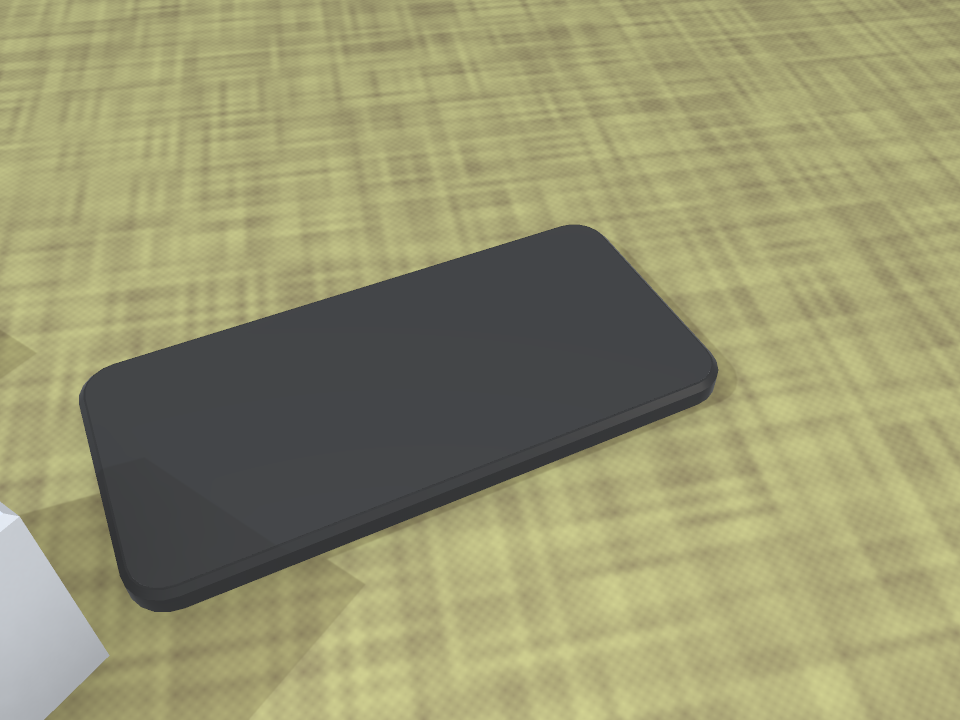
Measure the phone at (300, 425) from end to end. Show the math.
Actual size ≈ 14.9 cm
Endpoints: (103, 504), (651, 287)
Size in the image = sqrt((651 - 103)^2 + (504 - 287)^2) = 589 px
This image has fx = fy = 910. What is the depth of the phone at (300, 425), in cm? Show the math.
Depth = focal length * actual size / size in the image = 910 * 14.9 / 589 = 23.0 cm
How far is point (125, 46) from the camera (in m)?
0.359
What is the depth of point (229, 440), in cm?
21.2
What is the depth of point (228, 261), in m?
0.269
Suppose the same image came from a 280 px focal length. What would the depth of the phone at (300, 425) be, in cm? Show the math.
Depth = focal length * actual size / size in the image = 280 * 14.9 / 589 = 7.1 cm
